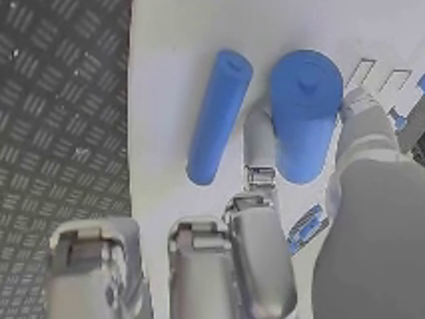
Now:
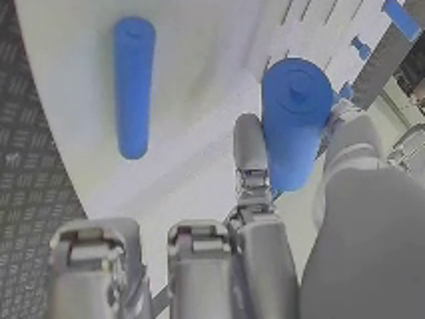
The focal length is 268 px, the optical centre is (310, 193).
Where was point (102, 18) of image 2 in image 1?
[203, 42]
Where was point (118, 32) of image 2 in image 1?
[220, 60]
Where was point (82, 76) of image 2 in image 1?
[171, 92]
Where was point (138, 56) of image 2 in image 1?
[236, 87]
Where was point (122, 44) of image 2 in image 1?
[223, 72]
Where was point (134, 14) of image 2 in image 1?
[230, 48]
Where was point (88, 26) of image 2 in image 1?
[190, 45]
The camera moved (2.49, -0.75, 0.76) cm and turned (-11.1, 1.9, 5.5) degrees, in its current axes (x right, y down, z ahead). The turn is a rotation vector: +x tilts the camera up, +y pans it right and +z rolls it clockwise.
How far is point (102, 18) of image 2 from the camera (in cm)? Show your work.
Match in image 1: (203, 42)
Lens distortion: too large to triangulate
Depth by eye ≈ 6.7 cm
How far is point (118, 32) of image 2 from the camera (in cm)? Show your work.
Match in image 1: (220, 60)
Lens distortion: too large to triangulate
Depth by eye ≈ 7.1 cm
